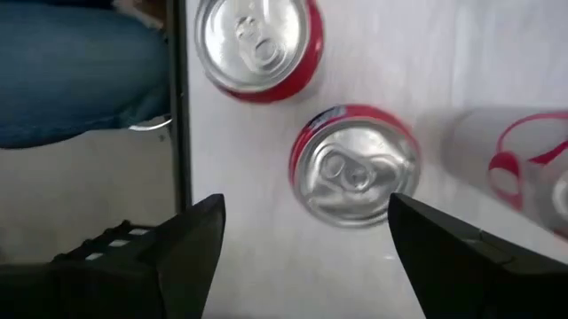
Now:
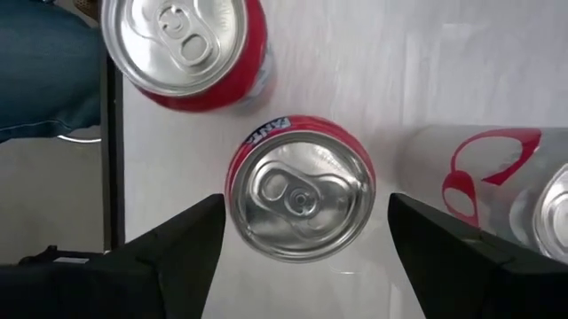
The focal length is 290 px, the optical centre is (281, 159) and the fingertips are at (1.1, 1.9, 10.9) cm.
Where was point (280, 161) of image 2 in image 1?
[337, 144]
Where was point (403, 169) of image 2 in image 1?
[450, 151]
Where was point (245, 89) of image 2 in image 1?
[304, 84]
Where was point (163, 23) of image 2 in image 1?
[239, 32]
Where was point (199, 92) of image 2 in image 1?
[268, 88]
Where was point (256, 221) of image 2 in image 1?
[317, 194]
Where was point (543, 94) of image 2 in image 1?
out of view
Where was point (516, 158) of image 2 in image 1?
[562, 139]
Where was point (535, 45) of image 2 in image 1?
out of view
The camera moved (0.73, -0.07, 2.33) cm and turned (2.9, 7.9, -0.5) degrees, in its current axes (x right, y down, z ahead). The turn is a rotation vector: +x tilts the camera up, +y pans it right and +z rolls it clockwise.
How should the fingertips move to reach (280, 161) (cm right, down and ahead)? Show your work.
Match in image 1: (337, 144)
Lens distortion: small
Without the rotation = (337, 144) rotated by (-2.9, -7.9, 0.5) degrees = (296, 159)
Disparity in x = 296 − 280 = 16 px
Pixels from centre = 296 − 281 = 15 px
Depth = (focal length × move right − pixels from centre × move ahead) / disparity = (290 × 0.73 − 15 × 2.33) / 16 = (211.7 − 34.95) / 16 = 176.75 / 16 = 11.0 cm
Right of the camera = (x − centre x) × depth / focal length = (280 − 281) × 11.0 / 290 = 0.0 cm
Down from the camera = (y − centre y) × depth / focal length = (161 − 159) × 11.0 / 290 = 0.1 cm
From the fingertips = (right, down, depth) − fingertips = (0.0, 0.1, 11.0) − (1.1, 1.9, 10.9) = (-1.1, -1.8, 0.1) cm
Is that point where the fingertips would close? maybe
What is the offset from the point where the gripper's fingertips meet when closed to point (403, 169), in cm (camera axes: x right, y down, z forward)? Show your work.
Match in image 1: (450, 151)
Lens distortion: small
Without the rotation = (450, 151) rotated by (-2.9, -7.9, 0.5) degrees = (400, 167)
Disparity in x = 400 − 403 = -3 px, too small to triangulate
Depth ≈ 22.5 cm
Right of the camera = (x − centre x) × depth / focal length = (403 − 281) × 22.5 / 290 = 9.5 cm
Down from the camera = (y − centre y) × depth / focal length = (169 − 159) × 22.5 / 290 = 0.8 cm
From the fingertips = (right, down, depth) − fingertips = (9.5, 0.8, 22.5) − (1.1, 1.9, 10.9) = (8.4, -1.1, 11.6) cm
Is that point where the fingertips would close? no
